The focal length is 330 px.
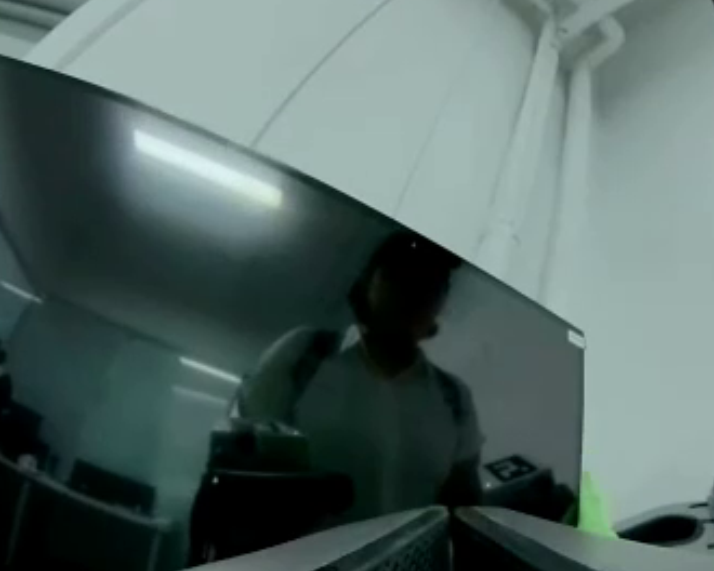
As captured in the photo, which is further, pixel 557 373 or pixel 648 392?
pixel 648 392

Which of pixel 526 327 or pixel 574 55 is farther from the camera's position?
pixel 574 55

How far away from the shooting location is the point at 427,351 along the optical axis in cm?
17.9

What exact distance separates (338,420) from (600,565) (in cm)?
11.9

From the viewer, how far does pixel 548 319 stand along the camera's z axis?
0.753 ft

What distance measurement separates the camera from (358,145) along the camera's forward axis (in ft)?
2.325

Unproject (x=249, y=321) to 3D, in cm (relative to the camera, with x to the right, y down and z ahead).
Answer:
(-5.1, 1.6, 15.8)

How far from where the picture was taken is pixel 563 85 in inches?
44.38

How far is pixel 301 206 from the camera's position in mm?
190

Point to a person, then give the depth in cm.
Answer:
[388, 394], 15.1 cm

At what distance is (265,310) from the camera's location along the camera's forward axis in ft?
0.531

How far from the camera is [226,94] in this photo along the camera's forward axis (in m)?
0.641

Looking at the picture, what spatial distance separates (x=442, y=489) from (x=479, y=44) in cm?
131.0

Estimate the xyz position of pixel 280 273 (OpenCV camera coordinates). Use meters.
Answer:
(-0.039, -0.006, 0.171)

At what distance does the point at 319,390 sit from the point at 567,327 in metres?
0.213

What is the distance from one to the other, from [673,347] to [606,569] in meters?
0.832

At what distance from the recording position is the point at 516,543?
0.207 ft

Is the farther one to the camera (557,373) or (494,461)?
(557,373)
